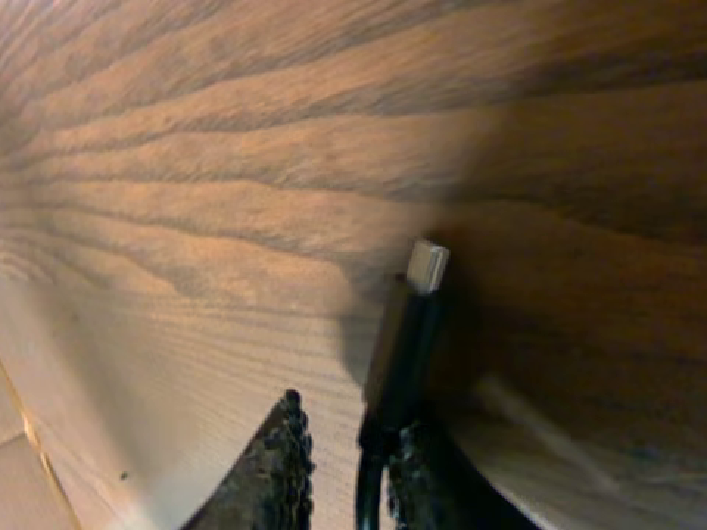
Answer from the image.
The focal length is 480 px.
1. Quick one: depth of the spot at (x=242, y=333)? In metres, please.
0.130 metres
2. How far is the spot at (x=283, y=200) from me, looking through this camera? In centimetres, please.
9.8 centimetres
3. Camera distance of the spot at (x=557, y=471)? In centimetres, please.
7.6 centimetres
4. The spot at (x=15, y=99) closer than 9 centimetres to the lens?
no
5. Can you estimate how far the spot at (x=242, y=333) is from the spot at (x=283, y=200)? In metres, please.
0.049 metres
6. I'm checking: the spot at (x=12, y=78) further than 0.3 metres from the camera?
no
